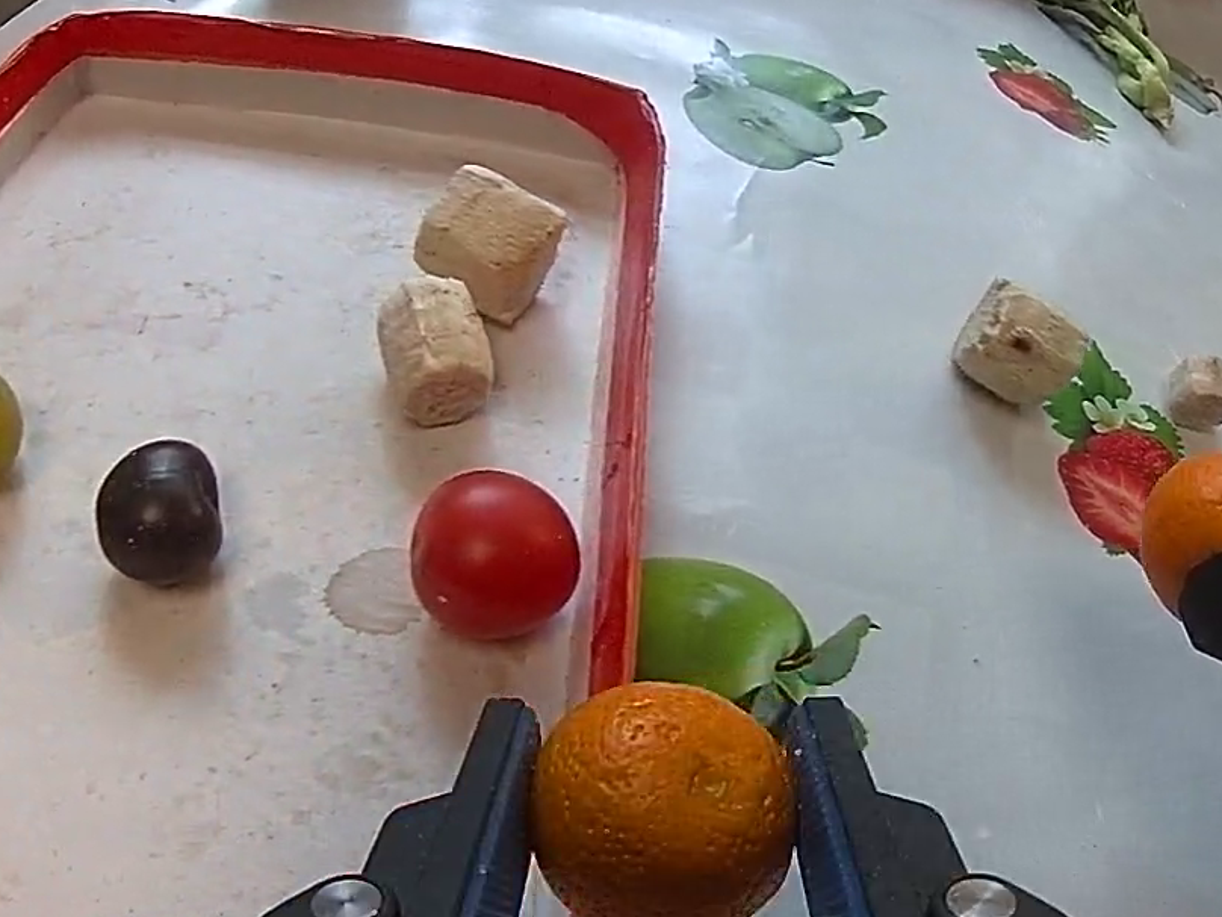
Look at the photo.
> From this photo, how wide is the red tomato located at [492, 539]? I need it in cm. Roughly is fine.
3 cm
> Estimate how far the red tomato located at [492, 539] lies from the tray located at [164, 218] in the physical scene. I need it in cm. Roughly is fine.
15 cm
> Which has the lower depth value, the tray located at [164, 218] or the red tomato located at [492, 539]?
the red tomato
